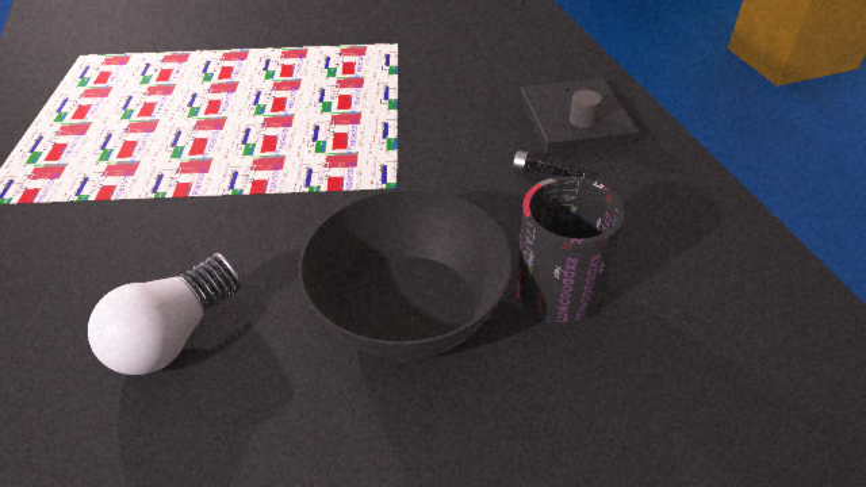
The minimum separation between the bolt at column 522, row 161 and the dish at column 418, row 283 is 3.6in.
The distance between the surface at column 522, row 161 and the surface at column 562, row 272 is 5.5in.
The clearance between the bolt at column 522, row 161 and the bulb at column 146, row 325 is 8.1in.
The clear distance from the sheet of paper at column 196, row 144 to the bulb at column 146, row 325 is 3.6in.
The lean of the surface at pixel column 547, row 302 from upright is 1°.
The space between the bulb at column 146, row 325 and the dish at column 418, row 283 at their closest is 1.6in.
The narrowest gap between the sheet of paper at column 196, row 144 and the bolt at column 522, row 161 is 3.3in.
